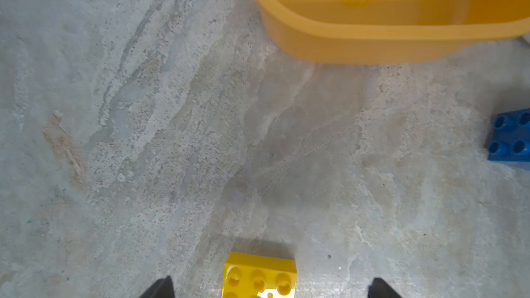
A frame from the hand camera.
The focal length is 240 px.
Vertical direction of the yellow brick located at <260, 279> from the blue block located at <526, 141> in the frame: down
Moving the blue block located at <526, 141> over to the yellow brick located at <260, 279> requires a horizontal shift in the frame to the left.
